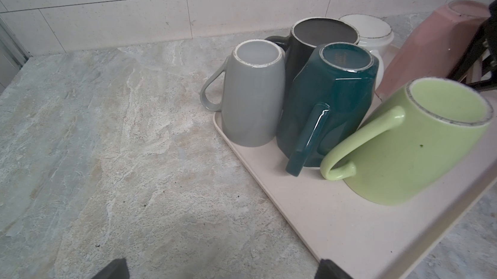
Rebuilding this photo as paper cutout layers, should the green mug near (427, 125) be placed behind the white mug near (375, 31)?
no
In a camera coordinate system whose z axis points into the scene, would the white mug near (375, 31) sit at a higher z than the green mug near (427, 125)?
yes
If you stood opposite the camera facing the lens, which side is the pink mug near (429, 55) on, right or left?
left
